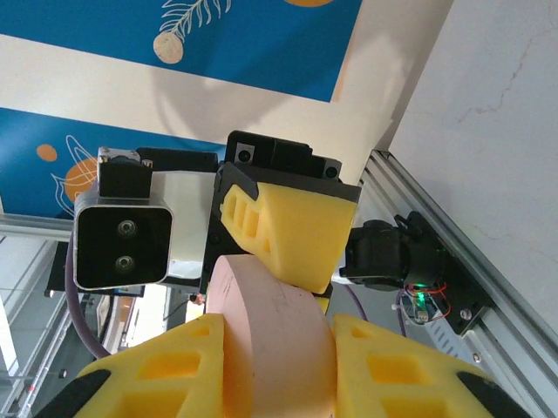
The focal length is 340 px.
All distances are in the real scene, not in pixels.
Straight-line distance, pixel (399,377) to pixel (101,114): 0.688 meters.
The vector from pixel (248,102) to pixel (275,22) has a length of 0.144 meters.
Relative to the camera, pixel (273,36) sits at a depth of 0.589 meters.
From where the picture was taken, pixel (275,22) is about 0.577 meters away.
